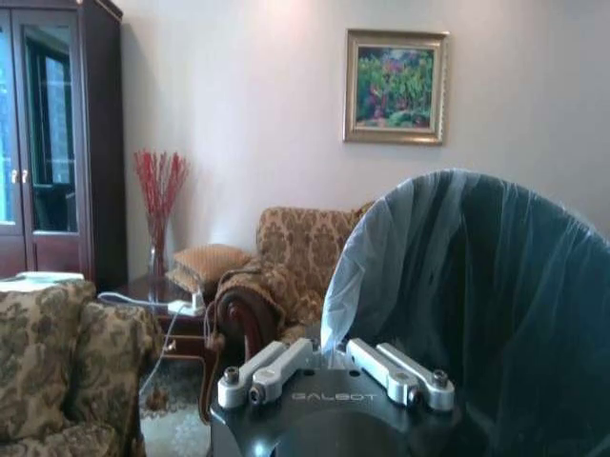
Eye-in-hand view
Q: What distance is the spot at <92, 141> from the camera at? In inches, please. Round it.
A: 85 inches
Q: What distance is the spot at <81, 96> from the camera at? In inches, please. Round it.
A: 83 inches
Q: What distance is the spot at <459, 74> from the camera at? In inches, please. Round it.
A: 96 inches
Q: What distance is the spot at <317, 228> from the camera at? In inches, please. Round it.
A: 88 inches
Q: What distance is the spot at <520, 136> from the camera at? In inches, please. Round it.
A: 97 inches
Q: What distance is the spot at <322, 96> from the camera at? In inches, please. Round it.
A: 98 inches
